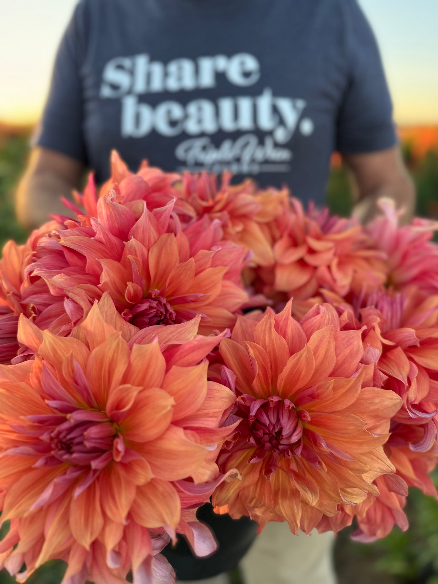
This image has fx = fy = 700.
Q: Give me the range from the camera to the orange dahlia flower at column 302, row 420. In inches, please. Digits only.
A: 25
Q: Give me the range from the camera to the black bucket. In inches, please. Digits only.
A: 31
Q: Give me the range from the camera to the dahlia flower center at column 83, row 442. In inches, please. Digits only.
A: 23
